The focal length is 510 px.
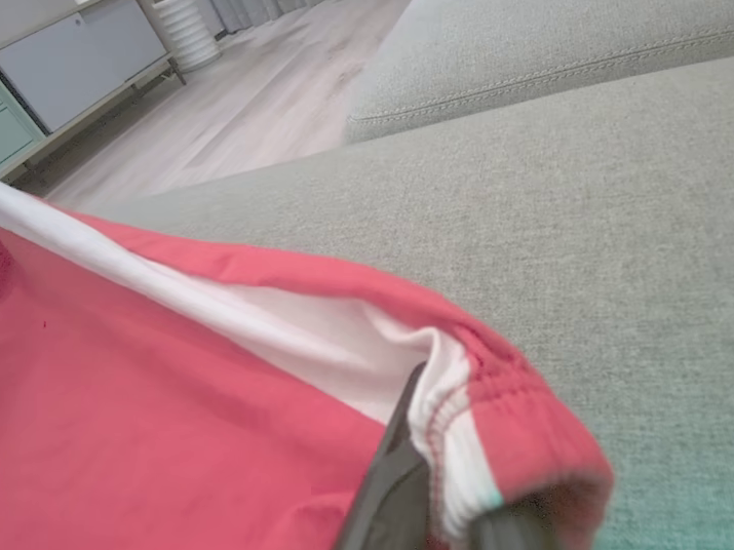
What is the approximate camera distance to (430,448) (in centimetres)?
7.4

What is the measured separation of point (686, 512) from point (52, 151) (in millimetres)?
2970

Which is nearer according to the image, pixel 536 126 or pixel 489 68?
pixel 536 126

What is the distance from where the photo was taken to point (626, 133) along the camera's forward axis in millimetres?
211

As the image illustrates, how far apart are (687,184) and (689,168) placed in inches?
0.46

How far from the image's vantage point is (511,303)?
0.15 metres

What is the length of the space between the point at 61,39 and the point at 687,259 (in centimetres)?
271.3

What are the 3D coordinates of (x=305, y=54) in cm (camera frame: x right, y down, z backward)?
(-26.6, -98.9, -247.4)

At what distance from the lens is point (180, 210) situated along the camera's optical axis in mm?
346

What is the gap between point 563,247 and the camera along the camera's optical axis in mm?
162

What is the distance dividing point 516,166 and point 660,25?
290mm

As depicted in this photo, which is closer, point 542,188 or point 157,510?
point 157,510

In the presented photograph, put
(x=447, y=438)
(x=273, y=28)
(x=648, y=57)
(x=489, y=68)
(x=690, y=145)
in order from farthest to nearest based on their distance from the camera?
(x=273, y=28)
(x=489, y=68)
(x=648, y=57)
(x=690, y=145)
(x=447, y=438)

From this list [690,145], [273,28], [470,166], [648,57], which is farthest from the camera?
[273,28]

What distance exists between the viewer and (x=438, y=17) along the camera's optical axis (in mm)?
573

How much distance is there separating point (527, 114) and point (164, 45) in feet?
9.94

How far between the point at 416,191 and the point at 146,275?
121 millimetres

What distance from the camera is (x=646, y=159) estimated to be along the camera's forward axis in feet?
0.61

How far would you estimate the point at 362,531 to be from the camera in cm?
6.3

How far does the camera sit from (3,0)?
243.1 centimetres

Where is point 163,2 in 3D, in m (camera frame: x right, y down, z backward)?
(-1.049, -1.420, -2.975)

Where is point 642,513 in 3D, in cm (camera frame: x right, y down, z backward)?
(5.6, 4.9, -9.2)

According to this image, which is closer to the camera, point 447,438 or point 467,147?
point 447,438
